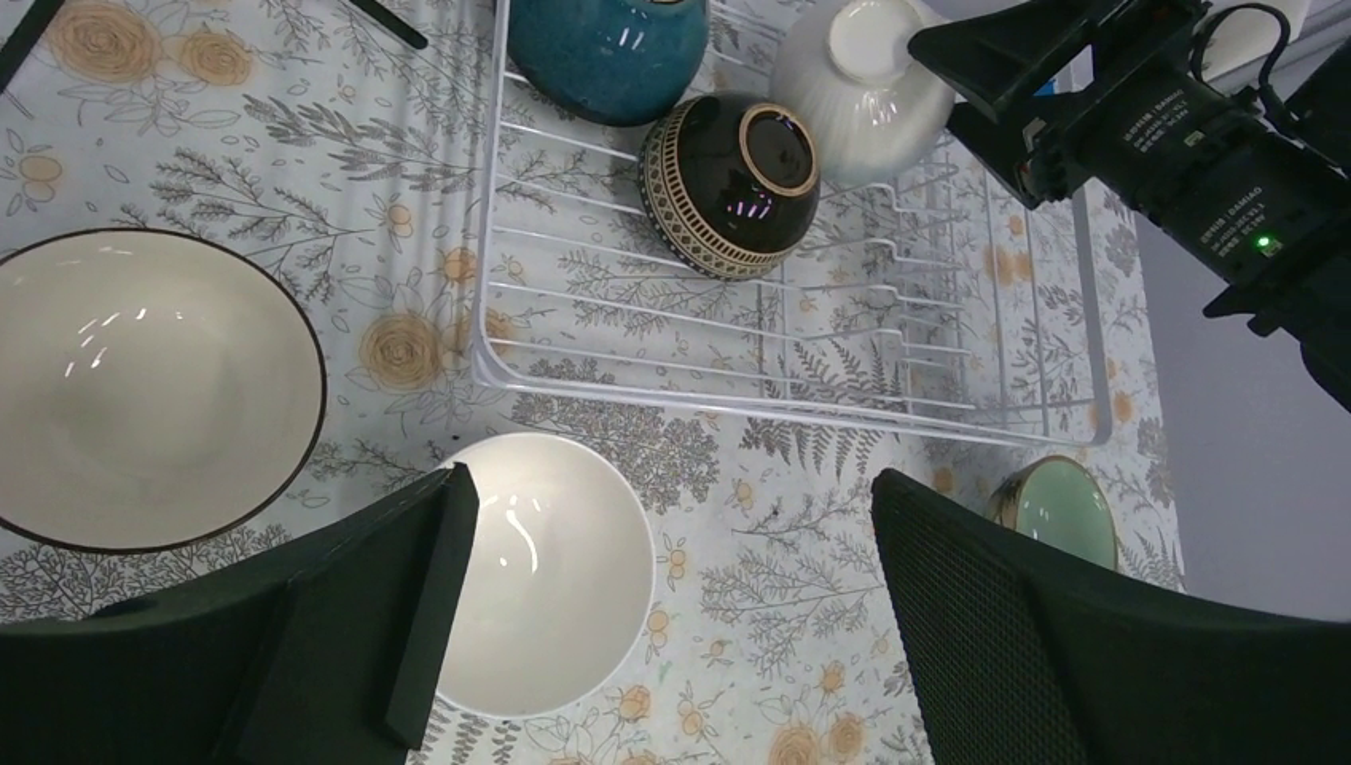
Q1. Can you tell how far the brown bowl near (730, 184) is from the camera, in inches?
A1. 14

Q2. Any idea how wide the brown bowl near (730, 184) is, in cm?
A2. 10

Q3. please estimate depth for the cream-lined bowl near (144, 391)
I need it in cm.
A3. 28

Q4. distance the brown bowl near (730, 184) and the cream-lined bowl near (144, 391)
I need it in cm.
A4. 28

